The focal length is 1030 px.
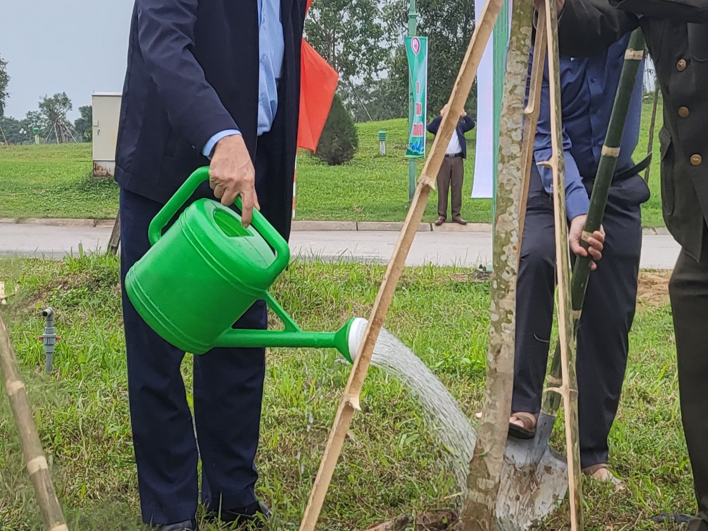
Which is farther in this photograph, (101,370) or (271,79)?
(101,370)

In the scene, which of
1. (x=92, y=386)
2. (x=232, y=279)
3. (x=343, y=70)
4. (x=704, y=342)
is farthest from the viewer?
(x=343, y=70)

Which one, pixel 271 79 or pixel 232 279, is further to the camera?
pixel 271 79

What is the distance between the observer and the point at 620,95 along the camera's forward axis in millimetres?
3038

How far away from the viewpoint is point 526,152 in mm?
2371

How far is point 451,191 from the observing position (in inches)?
535

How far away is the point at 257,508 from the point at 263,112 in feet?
3.96

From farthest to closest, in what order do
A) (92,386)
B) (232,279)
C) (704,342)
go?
(92,386)
(704,342)
(232,279)

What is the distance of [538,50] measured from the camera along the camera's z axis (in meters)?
2.32

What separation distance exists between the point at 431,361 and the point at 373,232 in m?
8.19

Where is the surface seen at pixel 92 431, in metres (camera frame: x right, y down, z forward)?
(-0.98, 0.62, 3.84)

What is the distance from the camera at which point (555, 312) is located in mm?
4368

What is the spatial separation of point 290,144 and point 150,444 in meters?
0.96

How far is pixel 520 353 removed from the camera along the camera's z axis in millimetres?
3598

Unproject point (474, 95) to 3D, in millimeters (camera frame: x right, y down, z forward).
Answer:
(1356, -1919, 11628)

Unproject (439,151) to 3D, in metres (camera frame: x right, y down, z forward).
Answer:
(0.18, -0.24, 2.14)

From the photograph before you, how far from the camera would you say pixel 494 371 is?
249cm

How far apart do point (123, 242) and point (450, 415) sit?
1118mm

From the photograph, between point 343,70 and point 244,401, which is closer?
point 244,401

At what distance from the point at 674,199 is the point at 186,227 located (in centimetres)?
141

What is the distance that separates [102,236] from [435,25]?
1833cm

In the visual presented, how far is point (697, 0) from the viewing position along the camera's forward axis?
226 cm

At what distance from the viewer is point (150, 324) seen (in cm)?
241
